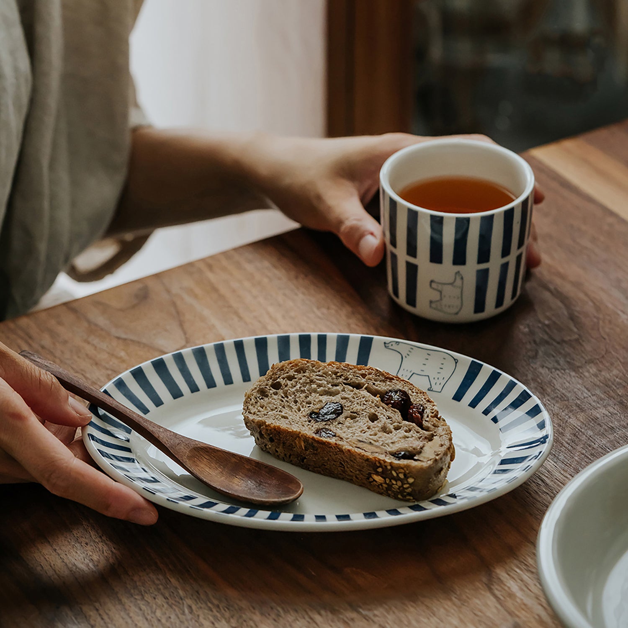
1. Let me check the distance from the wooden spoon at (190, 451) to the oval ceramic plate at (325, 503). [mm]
Looks like 74 mm.
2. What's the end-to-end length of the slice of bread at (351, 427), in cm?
Approximately 11 cm.
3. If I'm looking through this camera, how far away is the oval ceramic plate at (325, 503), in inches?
Maybe 22 in.
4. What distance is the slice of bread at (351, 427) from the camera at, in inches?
I'd say 23 in.
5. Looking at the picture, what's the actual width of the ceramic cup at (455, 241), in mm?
Probably around 86 mm.
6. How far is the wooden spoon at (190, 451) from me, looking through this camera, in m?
Somewhere near 0.58 m.
